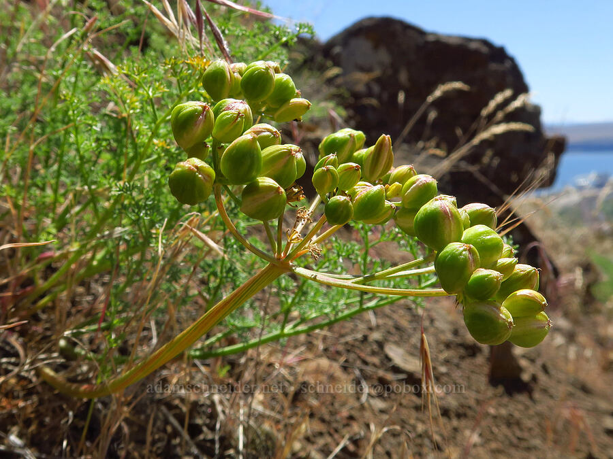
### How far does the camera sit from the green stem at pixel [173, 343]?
Approx. 121 millimetres

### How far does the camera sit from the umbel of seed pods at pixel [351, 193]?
Approx. 117 millimetres

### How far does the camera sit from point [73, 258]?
Approx. 172 millimetres

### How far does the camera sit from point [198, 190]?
Approx. 107 millimetres

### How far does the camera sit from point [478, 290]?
Approx. 103 millimetres

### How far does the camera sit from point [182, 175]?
Approx. 107 millimetres

